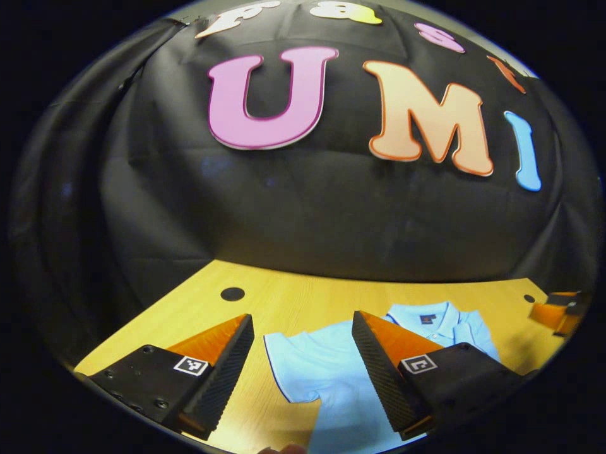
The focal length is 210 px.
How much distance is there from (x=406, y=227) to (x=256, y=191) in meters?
0.326

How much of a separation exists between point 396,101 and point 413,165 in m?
0.160

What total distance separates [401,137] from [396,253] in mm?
284

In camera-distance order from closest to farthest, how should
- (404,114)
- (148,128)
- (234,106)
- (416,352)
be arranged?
1. (416,352)
2. (404,114)
3. (234,106)
4. (148,128)

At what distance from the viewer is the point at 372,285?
0.427 meters

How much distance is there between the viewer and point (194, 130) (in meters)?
0.365

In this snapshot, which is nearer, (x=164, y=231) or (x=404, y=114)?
(x=404, y=114)

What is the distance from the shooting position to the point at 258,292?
39.0 cm

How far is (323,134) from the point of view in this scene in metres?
0.343

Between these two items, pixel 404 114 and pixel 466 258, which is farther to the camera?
pixel 466 258

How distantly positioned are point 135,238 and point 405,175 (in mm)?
772

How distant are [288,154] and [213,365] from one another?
0.379 metres

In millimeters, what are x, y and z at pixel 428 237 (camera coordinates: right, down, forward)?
(282, 25, 389)

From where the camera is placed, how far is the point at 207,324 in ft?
0.923

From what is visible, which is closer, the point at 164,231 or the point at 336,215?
the point at 336,215

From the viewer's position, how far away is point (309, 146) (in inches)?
13.96

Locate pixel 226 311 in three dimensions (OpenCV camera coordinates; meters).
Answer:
(-0.141, 0.177, 0.322)

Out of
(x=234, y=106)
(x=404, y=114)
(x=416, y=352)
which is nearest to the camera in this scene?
(x=416, y=352)

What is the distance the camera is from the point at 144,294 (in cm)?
51.2

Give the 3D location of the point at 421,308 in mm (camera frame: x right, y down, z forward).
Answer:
(243, 187, 329)

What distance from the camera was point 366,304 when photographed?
364mm

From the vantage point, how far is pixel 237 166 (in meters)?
0.387

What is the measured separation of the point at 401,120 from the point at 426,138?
65 millimetres
